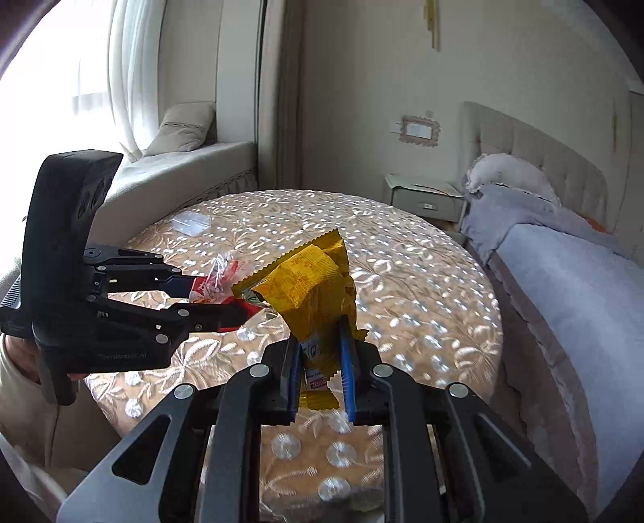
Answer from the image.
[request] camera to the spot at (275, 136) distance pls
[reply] 43 inches
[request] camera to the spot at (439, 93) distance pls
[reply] 48 inches
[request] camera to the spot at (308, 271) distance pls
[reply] 4 inches
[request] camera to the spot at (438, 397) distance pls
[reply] 3 inches
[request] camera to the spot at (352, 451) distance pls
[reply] 6 inches
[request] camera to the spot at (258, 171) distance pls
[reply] 48 inches
